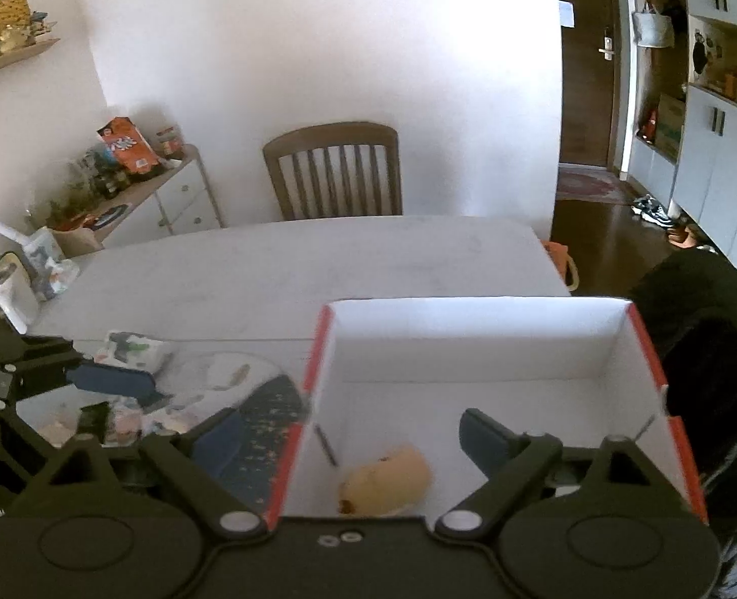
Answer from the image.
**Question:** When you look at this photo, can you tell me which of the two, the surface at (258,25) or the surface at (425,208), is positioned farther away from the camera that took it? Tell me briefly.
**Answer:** Probably the surface at (425,208).

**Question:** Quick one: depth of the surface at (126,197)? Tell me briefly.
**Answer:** That's 98.6 centimeters.

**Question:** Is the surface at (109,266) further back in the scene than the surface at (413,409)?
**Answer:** Yep

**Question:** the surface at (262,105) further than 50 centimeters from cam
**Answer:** Yep

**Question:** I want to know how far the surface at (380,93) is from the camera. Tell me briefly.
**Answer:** Roughly 106.8 centimeters from the viewpoint.

